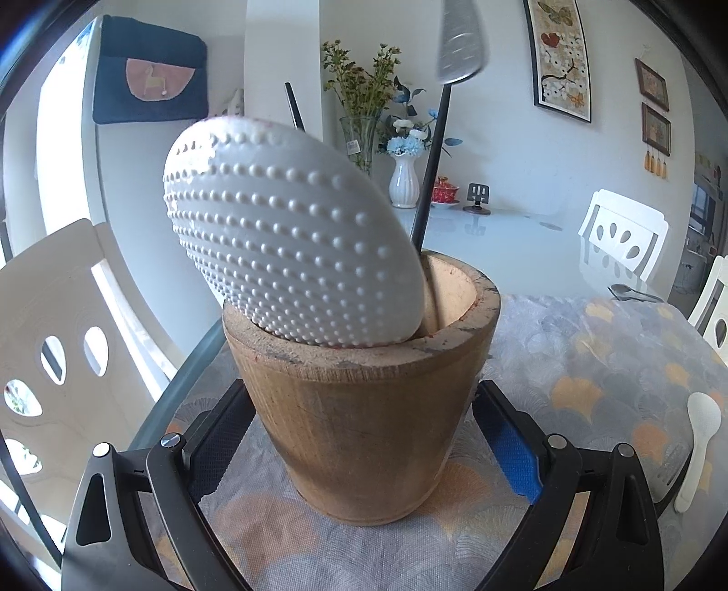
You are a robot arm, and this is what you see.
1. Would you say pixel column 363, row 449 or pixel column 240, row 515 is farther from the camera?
Pixel column 240, row 515.
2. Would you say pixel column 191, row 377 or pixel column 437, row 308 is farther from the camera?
Pixel column 191, row 377.
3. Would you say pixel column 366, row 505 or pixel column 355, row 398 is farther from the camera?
Pixel column 366, row 505.
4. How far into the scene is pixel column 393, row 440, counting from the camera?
Approximately 7.0 centimeters.
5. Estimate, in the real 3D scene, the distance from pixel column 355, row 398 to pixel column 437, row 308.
Approximately 7.1 centimeters.
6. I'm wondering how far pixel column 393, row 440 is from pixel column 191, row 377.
Approximately 20.8 centimeters.
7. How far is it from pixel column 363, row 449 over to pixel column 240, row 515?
Approximately 11.2 centimeters.
